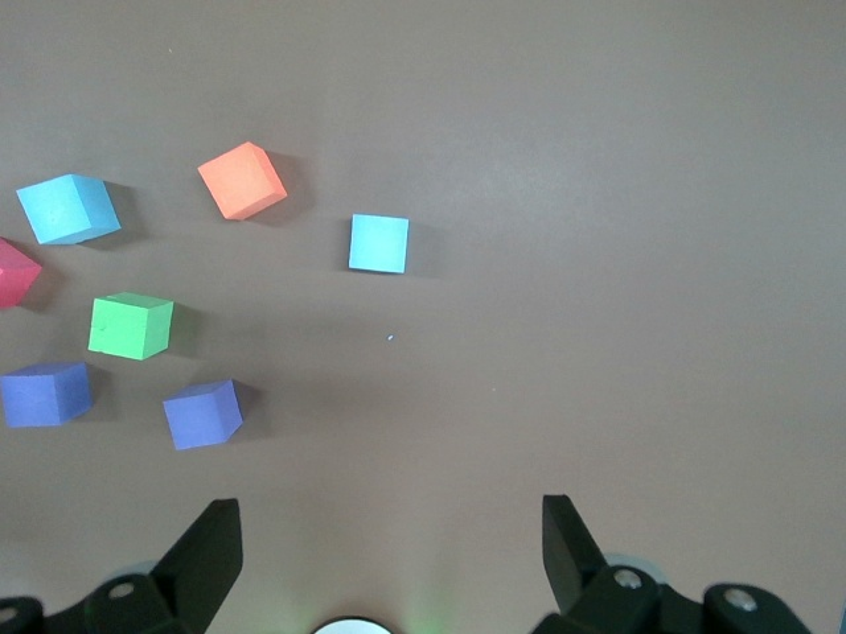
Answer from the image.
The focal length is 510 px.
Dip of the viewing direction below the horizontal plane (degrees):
81
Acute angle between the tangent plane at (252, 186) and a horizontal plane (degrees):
0
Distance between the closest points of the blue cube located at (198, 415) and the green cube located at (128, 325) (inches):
2.0
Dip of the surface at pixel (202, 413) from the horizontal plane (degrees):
2
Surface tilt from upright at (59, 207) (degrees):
90
